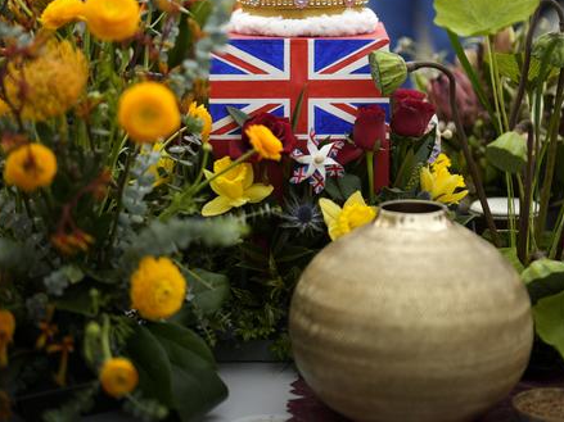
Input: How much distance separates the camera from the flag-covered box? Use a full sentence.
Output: The flag-covered box sits 2.23 metres from the camera.
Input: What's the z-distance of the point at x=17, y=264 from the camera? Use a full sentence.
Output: The point at x=17, y=264 is at a depth of 1.94 metres.
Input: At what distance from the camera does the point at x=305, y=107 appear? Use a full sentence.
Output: Seen from the camera, the point at x=305, y=107 lies at a depth of 2.23 metres.
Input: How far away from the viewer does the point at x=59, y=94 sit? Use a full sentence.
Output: From where the picture was taken, the point at x=59, y=94 is about 1.87 metres away.
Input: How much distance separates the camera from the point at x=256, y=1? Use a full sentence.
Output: From the viewpoint of this photo, the point at x=256, y=1 is 2.30 metres away.
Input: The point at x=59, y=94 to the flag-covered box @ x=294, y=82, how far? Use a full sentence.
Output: The point at x=59, y=94 and the flag-covered box @ x=294, y=82 are 0.43 metres apart.
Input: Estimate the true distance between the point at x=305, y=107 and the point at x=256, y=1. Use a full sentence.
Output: As the crow flies, the point at x=305, y=107 to the point at x=256, y=1 is 0.16 metres.
